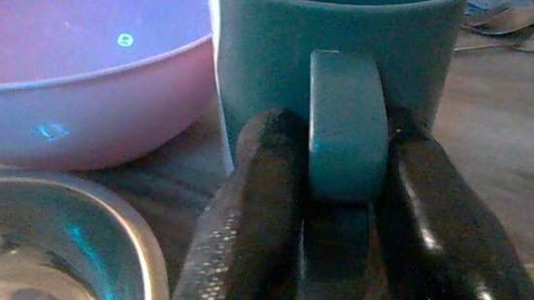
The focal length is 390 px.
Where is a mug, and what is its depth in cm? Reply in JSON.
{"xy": [332, 34], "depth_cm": 9.0}
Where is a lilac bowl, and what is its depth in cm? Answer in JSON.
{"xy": [126, 93], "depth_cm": 14.9}
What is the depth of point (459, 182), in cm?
6.4
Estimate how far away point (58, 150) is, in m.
0.15
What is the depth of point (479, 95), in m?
0.27
